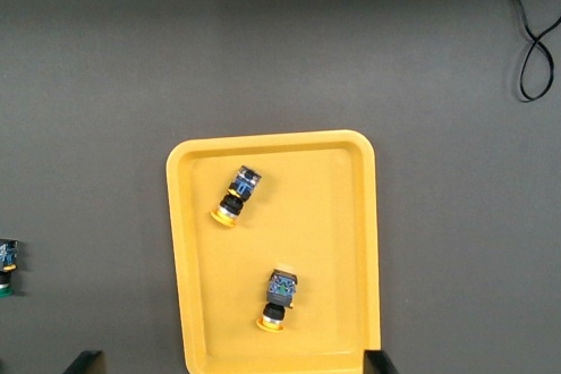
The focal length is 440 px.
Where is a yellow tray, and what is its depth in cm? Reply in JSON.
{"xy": [308, 220], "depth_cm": 59.5}
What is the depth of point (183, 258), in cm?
58.4
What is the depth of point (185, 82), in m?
0.578
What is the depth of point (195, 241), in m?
0.605
